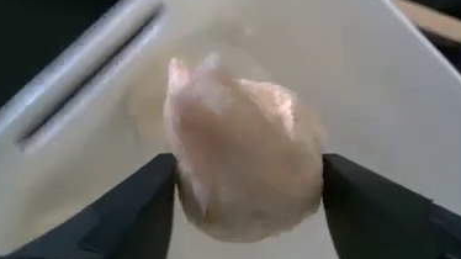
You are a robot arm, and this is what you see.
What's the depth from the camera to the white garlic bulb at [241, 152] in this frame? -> 10.4 cm.
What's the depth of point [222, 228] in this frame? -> 10.6 cm.
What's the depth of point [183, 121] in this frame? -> 10.5 cm.
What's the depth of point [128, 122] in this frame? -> 16.9 cm.
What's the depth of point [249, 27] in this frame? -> 18.7 cm.
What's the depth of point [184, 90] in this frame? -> 10.6 cm.
